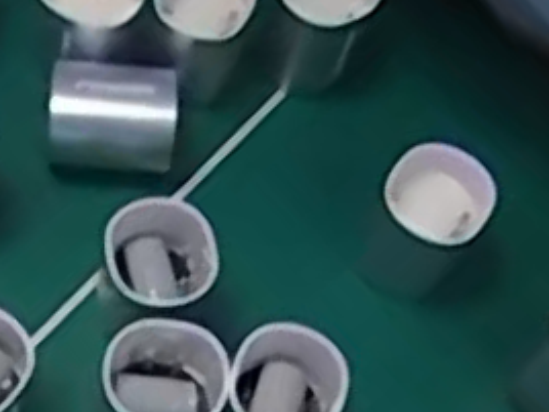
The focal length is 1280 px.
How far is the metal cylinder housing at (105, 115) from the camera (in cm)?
36.8
